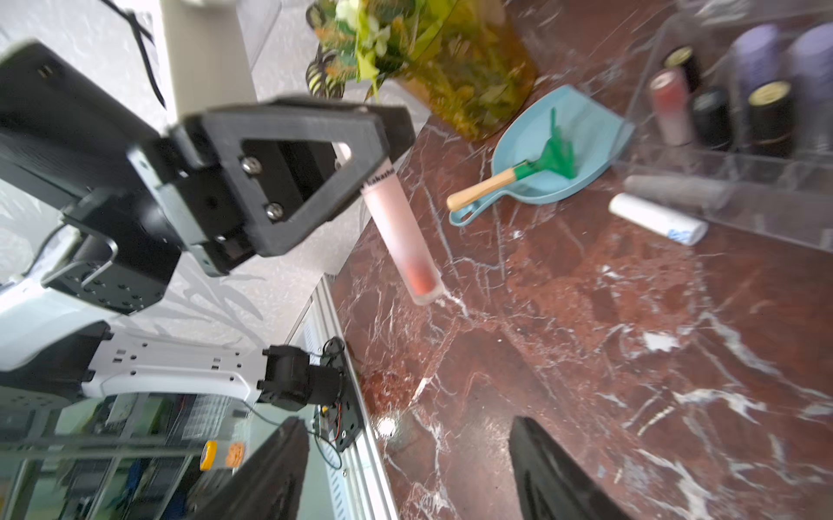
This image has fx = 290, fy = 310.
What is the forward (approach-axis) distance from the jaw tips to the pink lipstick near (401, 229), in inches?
2.7 in forward.

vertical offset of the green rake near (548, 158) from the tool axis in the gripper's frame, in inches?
Move 1.4 in up.

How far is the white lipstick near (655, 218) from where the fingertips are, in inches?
Close to 10.6 in.

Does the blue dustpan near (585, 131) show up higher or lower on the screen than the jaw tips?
In the 2D image, the blue dustpan near (585, 131) appears higher than the jaw tips.

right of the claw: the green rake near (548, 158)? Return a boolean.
true

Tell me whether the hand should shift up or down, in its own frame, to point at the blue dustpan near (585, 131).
Move up.

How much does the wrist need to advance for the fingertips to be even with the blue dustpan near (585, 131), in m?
Close to 0.302 m.

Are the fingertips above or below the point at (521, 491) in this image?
In the image, the fingertips are above the point at (521, 491).

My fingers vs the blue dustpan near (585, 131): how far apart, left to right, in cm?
20.3 cm right or so.

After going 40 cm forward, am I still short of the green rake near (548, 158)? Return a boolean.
false

